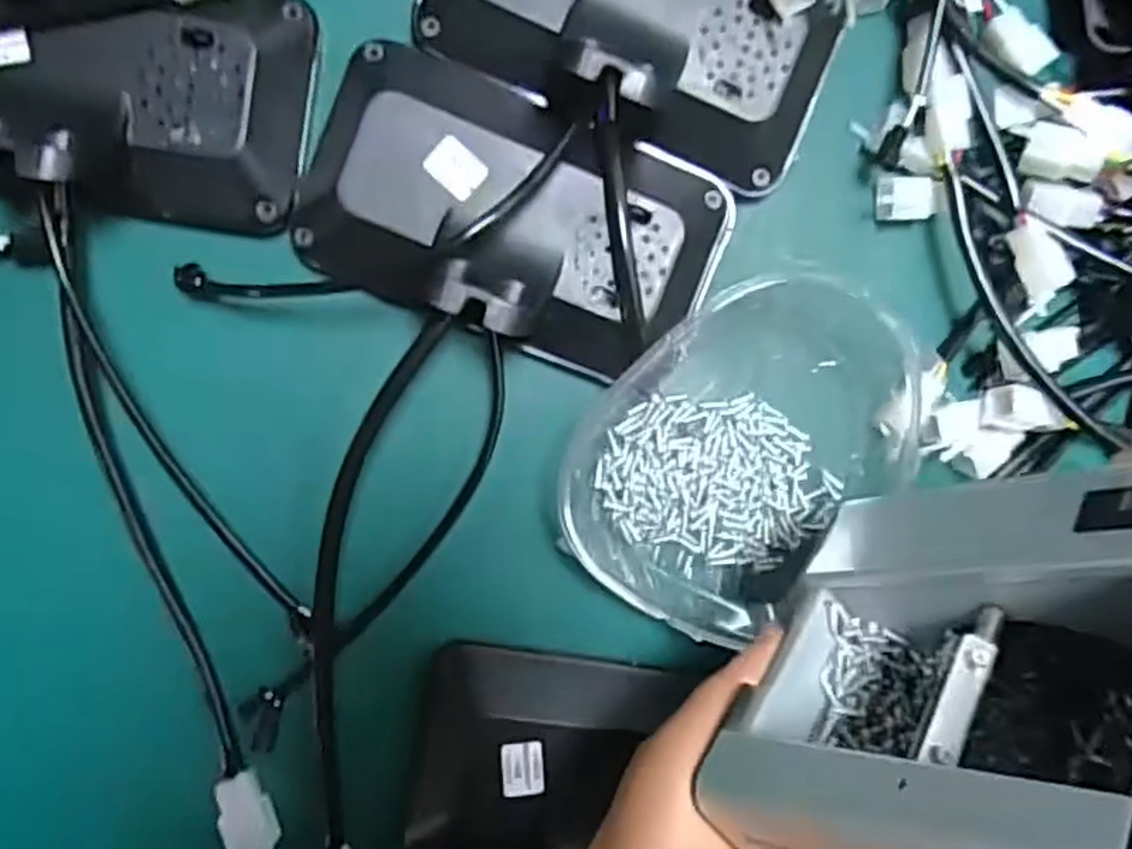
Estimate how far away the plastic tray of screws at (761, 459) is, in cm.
35.0
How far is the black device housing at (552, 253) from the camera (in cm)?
32.0
